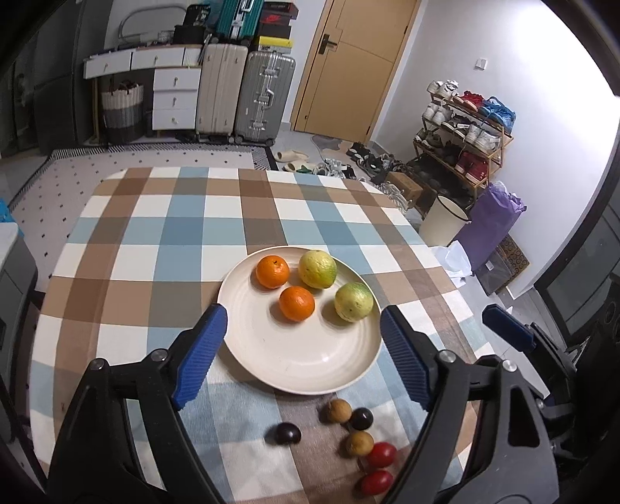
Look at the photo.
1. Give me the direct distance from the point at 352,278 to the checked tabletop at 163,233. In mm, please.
roughly 333 millimeters
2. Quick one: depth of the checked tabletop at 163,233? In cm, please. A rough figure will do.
roughly 37 centimeters
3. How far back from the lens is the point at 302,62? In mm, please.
roughly 2001 millimeters
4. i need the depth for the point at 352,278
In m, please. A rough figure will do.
roughly 0.38 meters
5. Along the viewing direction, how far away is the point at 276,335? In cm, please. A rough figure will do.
roughly 30 centimeters
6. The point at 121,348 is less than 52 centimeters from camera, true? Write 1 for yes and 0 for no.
1
